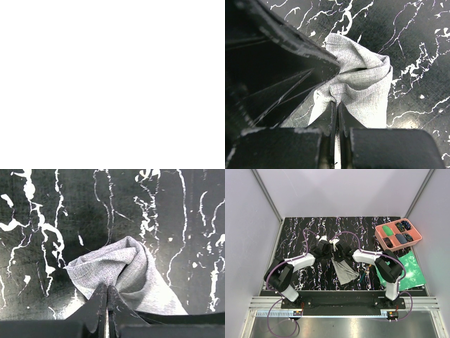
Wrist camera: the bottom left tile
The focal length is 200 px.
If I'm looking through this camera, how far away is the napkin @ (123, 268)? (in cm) 16.8
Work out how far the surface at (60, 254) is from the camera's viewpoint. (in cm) 18.2
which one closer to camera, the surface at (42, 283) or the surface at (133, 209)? surface at (42, 283)
